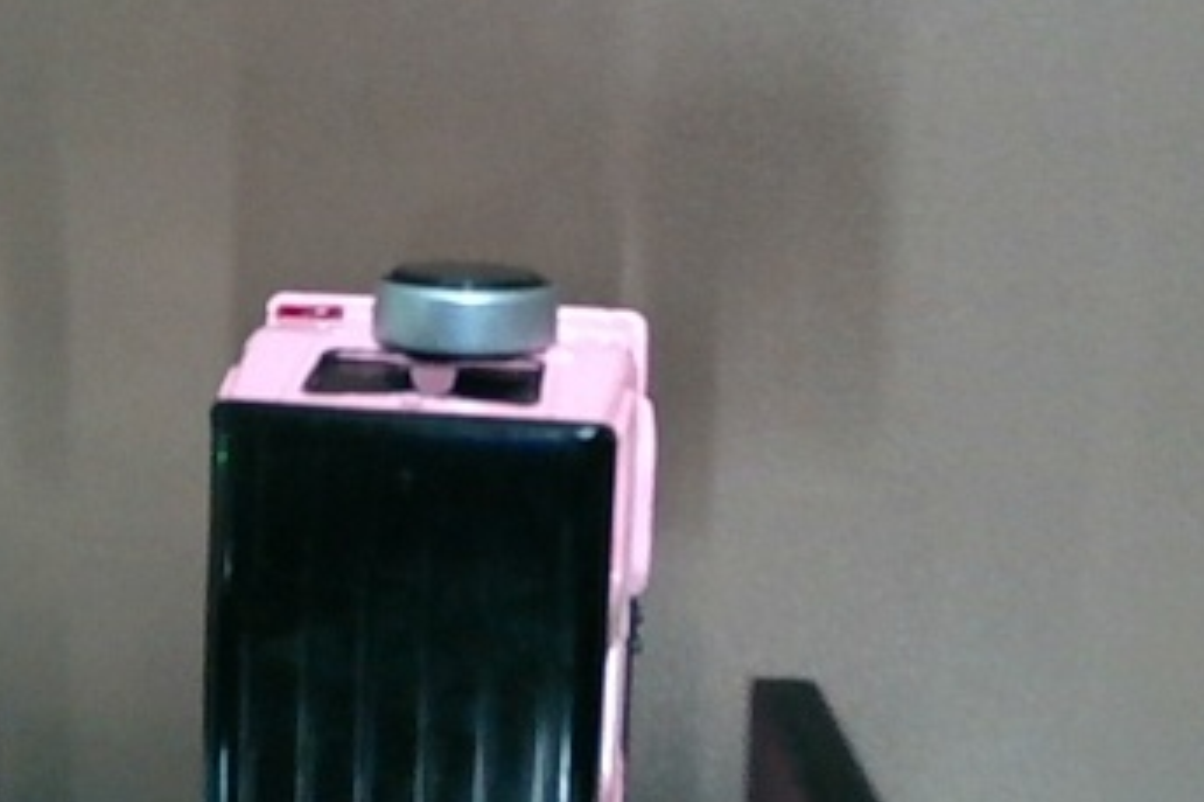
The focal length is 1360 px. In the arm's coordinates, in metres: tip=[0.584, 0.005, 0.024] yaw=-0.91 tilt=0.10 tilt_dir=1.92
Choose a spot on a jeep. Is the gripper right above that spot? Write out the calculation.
Jeep: at (372, 775)
Where the gripper would land: (381, 712)
Error right in the image ≈ 0.004 m
Error up in the image ≈ 0.007 m, ignoring height (the point only appears below the landing spot because of the viewpoint)
Image right, in the arm's axes = (cos(yaw), sin(yaw)) = (cos(-0.91), sin(-0.91)) = (0.614, -0.790)
Image up, in the arm's axes = (-sin(yaw), cos(yaw)) = (0.790, 0.614)
Move = error right × image right + error up × image up = 0.004 × (0.614, -0.790) + 0.007 × (0.790, 0.614) = (0.008, 0.001) m
Target = tip + move = (0.584, 0.005) + (0.008, 0.001) = (0.592, 0.006) m
Distance to move = √(0.008² + 0.001²) = 0.008 m
Lined up (within 0.02 m)? 0.008 < 0.02, so yes
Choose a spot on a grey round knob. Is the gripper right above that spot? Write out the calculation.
Grey round knob: at (467, 302)
Where the gripper would land: (381, 712)
Error right in the image ≈ 0.013 m
Error up in the image ≈ 0.052 m
Image right, in the arm's axes = (cos(yaw), sin(yaw)) = (cos(-0.91), sin(-0.91)) = (0.614, -0.790)
Image up, in the arm's axes = (-sin(yaw), cos(yaw)) = (0.790, 0.614)
Move = error right × image right + error up × image up = 0.013 × (0.614, -0.790) + 0.052 × (0.790, 0.614) = (0.049, 0.022) m
Target = tip + move = (0.584, 0.005) + (0.049, 0.022) = (0.633, 0.027) m
Distance to move = √(0.049² + 0.022²) = 0.054 m
Lined up (within 0.02 m)? 0.054 ≥ 0.02, so no
